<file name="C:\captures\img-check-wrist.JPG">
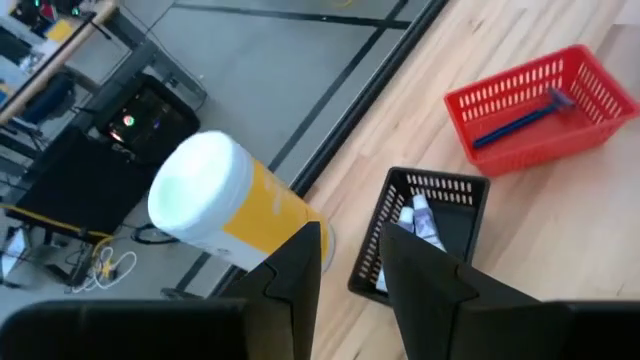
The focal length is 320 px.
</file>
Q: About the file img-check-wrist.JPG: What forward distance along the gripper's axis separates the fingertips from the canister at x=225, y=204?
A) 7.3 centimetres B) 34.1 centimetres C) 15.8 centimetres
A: C
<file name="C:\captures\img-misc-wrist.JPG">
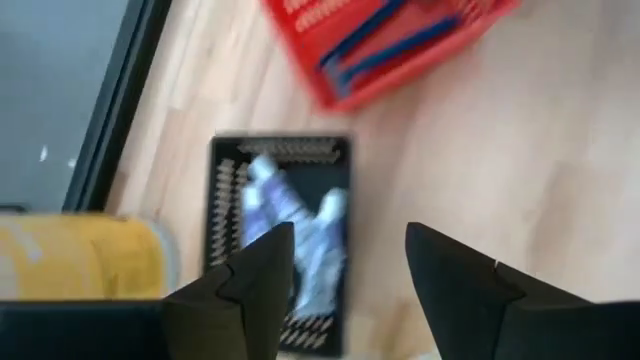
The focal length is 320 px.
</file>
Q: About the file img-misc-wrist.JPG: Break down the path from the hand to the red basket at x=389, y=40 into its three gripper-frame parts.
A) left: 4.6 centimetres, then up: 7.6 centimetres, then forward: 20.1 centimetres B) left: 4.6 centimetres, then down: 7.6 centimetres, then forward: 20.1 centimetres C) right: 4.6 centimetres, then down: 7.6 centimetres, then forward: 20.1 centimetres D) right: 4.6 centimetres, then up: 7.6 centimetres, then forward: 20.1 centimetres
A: D
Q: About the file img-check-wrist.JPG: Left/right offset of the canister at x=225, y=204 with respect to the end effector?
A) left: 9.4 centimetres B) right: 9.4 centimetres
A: A
